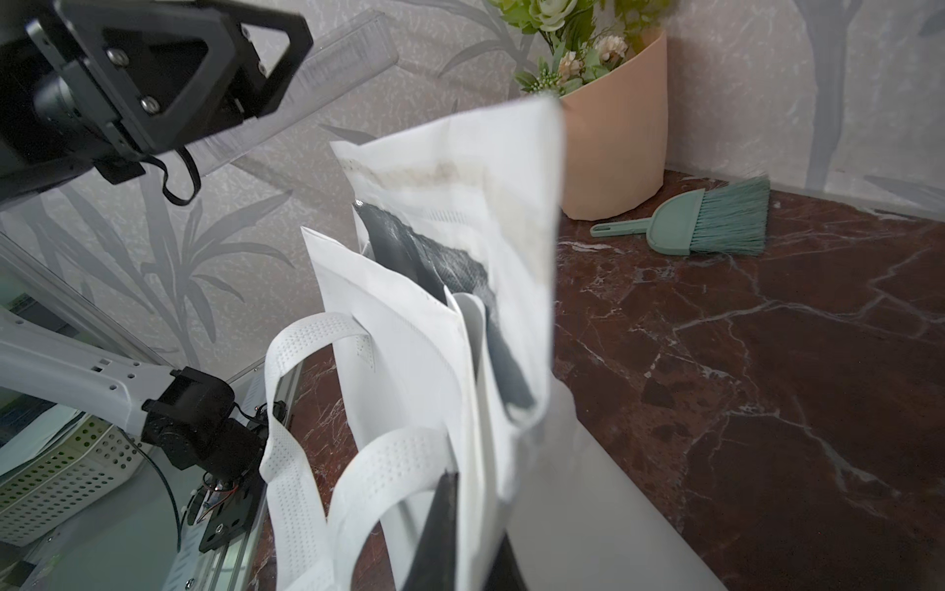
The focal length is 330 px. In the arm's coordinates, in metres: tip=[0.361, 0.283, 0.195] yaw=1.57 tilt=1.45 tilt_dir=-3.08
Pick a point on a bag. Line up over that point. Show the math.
Bag: at (493, 425)
Going straight down, the gripper lands at: (464, 487)
Offset right in the picture ≈ 0.020 m
Offset up in the picture ≈ -0.005 m, after correcting for the viewing angle (in raw pixels, the point is above the landing spot)
Picture right, in the arm's axes = (cos(yaw), sin(yaw)) = (cos(1.57), sin(1.57)) = (0.001, 1.000)
Picture up, in the arm's axes = (-sin(yaw), cos(yaw)) = (-1.000, 0.001)
Move = offset right × picture right + offset up × picture up = 0.020 × (0.001, 1.000) + (-0.005) × (-1.000, 0.001) = (0.005, 0.020) m
Goal = tip + move = (0.361, 0.283) + (0.005, 0.020) = (0.366, 0.303) m
Length of the move = √(0.005² + 0.020²) = 0.021 m
Lined up to begin with (within 0.02 m)? 0.021 ≥ 0.02, so no
